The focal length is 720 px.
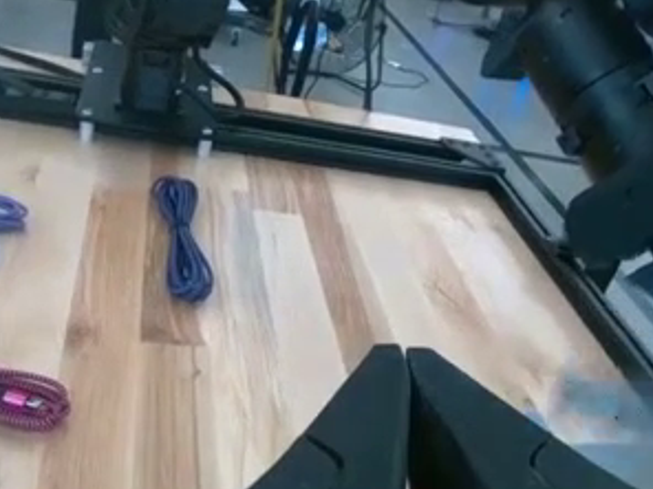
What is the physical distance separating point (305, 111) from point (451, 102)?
9.852ft

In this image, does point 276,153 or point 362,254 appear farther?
point 276,153

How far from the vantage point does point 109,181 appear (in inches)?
22.39

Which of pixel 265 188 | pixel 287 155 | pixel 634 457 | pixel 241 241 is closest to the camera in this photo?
pixel 634 457

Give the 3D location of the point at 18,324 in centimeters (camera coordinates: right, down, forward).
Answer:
(-17.6, 4.6, 41.2)

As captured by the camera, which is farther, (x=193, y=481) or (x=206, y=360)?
(x=206, y=360)

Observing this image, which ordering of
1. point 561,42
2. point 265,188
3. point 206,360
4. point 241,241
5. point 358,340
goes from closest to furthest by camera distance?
point 561,42, point 206,360, point 358,340, point 241,241, point 265,188

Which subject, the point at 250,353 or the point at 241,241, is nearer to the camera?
the point at 250,353

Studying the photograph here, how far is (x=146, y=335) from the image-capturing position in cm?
43.0

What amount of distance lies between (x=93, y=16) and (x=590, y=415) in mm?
752

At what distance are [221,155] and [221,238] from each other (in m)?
0.14

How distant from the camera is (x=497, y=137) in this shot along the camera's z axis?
3418 mm

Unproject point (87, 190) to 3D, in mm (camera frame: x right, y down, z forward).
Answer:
(-182, -41, 548)

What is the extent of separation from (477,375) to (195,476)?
0.21 m

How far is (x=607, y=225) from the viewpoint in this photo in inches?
12.33

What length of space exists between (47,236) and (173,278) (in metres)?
0.09

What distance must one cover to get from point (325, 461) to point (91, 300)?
403 millimetres

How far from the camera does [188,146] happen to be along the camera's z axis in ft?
2.15

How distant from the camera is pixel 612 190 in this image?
312 millimetres

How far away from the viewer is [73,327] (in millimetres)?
422

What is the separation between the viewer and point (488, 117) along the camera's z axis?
3591mm

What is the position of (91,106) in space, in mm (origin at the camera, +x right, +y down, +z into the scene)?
(-203, -119, 623)

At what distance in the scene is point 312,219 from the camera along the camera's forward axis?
60.1cm
